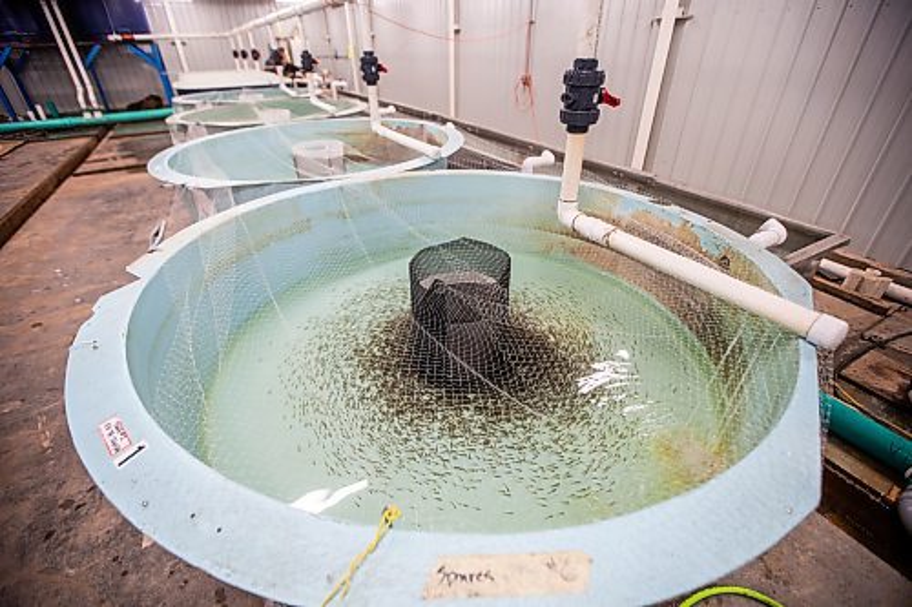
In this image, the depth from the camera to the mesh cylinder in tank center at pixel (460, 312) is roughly 4.3 feet.
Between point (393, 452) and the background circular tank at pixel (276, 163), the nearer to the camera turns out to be point (393, 452).
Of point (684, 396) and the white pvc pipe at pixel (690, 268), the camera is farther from point (684, 396).
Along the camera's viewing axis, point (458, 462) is 3.7 feet out.
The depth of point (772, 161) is 5.9 feet.
